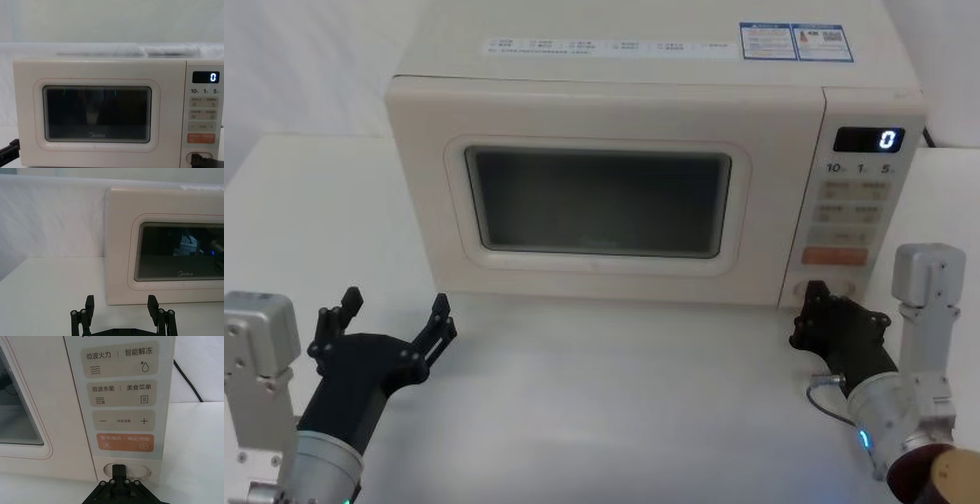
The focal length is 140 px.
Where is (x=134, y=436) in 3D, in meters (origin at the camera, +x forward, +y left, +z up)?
(0.139, -0.022, -0.015)

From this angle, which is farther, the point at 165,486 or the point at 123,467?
the point at 165,486

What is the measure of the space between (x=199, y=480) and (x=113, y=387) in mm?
185

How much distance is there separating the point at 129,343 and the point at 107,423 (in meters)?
0.071

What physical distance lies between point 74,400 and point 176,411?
1.069 ft

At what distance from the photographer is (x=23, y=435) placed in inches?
7.00

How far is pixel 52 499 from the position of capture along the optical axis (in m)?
0.193

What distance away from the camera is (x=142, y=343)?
9.6 centimetres

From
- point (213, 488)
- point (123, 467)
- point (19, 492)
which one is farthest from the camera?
point (19, 492)

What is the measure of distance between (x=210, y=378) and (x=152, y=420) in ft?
1.152

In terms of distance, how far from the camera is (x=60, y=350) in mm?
109

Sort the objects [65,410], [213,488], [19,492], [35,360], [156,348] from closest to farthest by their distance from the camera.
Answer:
[156,348] → [35,360] → [65,410] → [213,488] → [19,492]

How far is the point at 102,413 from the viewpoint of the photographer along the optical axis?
13.1cm

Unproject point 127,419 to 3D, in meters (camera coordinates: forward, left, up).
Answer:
(0.130, -0.014, 0.003)

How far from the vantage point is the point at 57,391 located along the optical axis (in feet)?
0.420

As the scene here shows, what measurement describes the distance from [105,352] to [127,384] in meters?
0.029

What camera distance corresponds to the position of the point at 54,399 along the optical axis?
134 mm

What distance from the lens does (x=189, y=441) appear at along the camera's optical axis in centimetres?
26.9

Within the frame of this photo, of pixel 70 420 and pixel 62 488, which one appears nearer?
pixel 70 420

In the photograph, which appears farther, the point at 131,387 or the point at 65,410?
the point at 65,410

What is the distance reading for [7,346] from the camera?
0.116 meters

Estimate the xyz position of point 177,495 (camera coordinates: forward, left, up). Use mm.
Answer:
(181, -85, -97)

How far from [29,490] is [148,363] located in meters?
0.240
